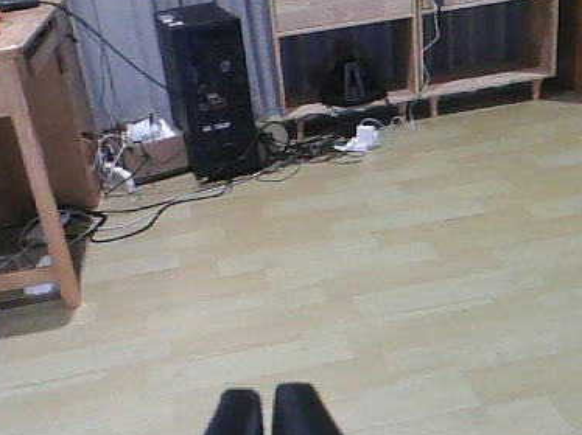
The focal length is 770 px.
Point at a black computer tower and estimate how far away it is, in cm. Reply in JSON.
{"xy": [199, 38], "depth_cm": 270.0}
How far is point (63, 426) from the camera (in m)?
1.667
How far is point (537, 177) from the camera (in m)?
2.563
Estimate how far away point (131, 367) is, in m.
1.842
